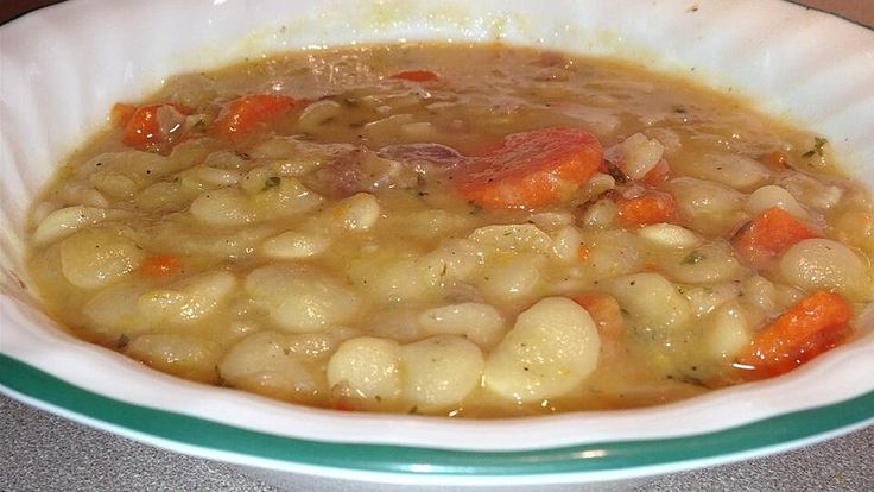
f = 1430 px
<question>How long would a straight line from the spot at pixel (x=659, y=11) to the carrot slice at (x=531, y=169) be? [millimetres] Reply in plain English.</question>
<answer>distance from the spot at pixel (x=659, y=11) to the carrot slice at (x=531, y=169) is roughly 92 mm</answer>
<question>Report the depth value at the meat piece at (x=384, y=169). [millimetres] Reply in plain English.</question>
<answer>As far as I can tell, the meat piece at (x=384, y=169) is 288 mm from the camera.</answer>
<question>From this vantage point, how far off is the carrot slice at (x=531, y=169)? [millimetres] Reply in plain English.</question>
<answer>The distance from the camera to the carrot slice at (x=531, y=169) is 282 mm.</answer>
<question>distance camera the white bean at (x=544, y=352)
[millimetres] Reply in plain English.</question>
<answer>From where the picture was taken, the white bean at (x=544, y=352) is about 233 mm away.</answer>
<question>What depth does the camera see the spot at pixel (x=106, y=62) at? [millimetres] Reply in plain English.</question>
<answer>Looking through the camera, the spot at pixel (x=106, y=62) is about 325 mm away.</answer>
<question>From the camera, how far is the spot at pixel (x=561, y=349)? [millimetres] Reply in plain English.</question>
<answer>The spot at pixel (x=561, y=349) has a depth from the camera of 233 mm.</answer>
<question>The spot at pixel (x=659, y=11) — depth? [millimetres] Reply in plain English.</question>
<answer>The distance from the camera to the spot at pixel (x=659, y=11) comes out to 354 mm.</answer>
